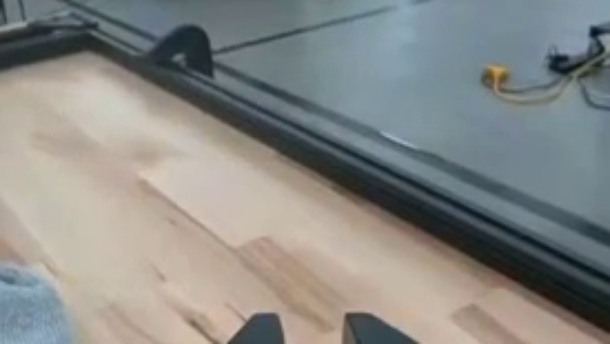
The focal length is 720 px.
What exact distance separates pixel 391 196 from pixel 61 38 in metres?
0.475

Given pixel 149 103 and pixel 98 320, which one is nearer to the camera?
pixel 98 320

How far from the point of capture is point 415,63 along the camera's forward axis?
3.491 meters

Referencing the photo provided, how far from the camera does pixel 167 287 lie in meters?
0.372

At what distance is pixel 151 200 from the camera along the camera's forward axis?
459 millimetres

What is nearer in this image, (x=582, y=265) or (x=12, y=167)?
(x=582, y=265)

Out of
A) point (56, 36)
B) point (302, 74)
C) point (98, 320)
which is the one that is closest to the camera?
point (98, 320)

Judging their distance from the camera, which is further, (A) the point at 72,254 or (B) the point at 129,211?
(B) the point at 129,211

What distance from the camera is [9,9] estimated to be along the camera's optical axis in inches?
58.07

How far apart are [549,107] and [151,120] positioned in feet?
8.565

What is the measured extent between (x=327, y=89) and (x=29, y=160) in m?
2.739

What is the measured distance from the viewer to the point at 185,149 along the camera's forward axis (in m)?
0.530

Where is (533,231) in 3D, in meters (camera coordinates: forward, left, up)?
(0.394, -0.120, -0.032)

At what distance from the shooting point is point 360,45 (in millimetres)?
3725

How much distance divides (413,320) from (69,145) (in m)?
0.316

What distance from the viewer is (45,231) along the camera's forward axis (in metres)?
0.426

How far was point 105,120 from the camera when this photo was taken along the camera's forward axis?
58.4cm

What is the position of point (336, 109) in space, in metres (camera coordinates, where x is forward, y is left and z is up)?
(3.010, -0.120, 0.252)

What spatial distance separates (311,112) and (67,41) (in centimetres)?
225.3

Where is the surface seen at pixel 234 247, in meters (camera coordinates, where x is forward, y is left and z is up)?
(0.407, 0.041, -0.043)

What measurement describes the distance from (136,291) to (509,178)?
2.214 metres

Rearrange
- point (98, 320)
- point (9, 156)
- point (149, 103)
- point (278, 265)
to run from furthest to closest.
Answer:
point (149, 103), point (9, 156), point (278, 265), point (98, 320)

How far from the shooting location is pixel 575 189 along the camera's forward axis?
235.7 centimetres
